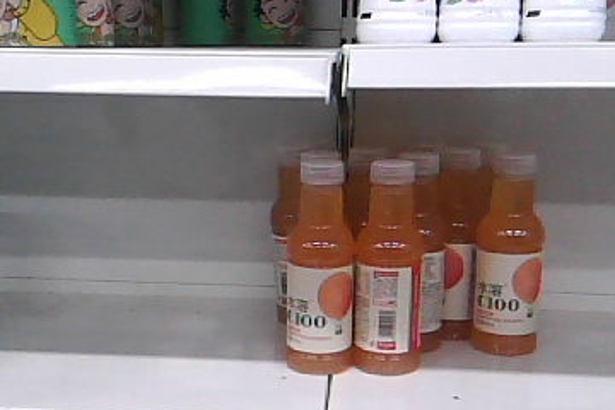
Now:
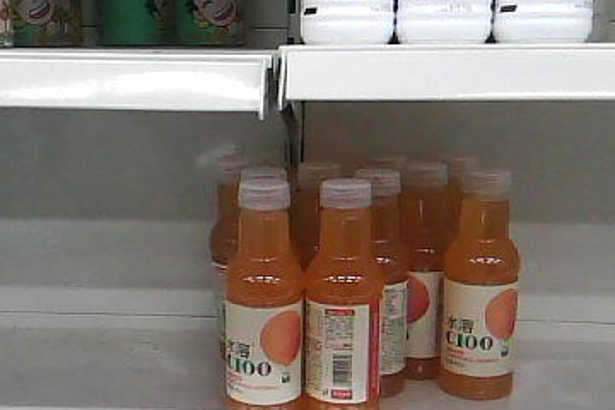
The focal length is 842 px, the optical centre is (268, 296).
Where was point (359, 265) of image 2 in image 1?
[403, 234]
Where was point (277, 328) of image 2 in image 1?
[332, 287]
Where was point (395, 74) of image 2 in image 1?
[437, 67]
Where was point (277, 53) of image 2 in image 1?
[341, 50]
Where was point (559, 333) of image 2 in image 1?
[581, 305]
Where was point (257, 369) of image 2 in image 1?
[313, 322]
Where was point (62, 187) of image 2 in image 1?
[139, 170]
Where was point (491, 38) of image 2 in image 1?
[519, 38]
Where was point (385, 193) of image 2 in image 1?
[426, 173]
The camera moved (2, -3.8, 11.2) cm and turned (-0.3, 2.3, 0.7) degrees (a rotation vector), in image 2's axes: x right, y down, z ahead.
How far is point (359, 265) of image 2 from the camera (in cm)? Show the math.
Match in image 1: (403, 234)
Lens distortion: small
With the camera's turn undone = (403, 234) rotated by (0.3, -2.3, -0.7) degrees = (368, 228)
Shift in y = 228 − 265 = -37 px
Pixels from centre = 228 − 296 = -68 px
Depth = (focal length × move down − pixels from centre × move ahead) / shift = (842 × (-3.8) − (-68) × 11.2) / (-37) = (-3199.6 − (-761.6)) / (-37) = -2438 / (-37) = 65.9 cm
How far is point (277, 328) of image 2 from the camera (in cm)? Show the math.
Match in image 1: (332, 287)
Lens distortion: small
With the camera's turn undone = (332, 287) rotated by (0.3, -2.3, -0.7) degrees = (298, 282)
Shift in y = 282 − 328 = -46 px
Pixels from centre = 282 − 296 = -14 px
Depth = (focal length × move down − pixels from centre × move ahead) / shift = (842 × (-3.8) − (-14) × 11.2) / (-46) = (-3199.6 − (-156.8)) / (-46) = -3042.8 / (-46) = 66.1 cm
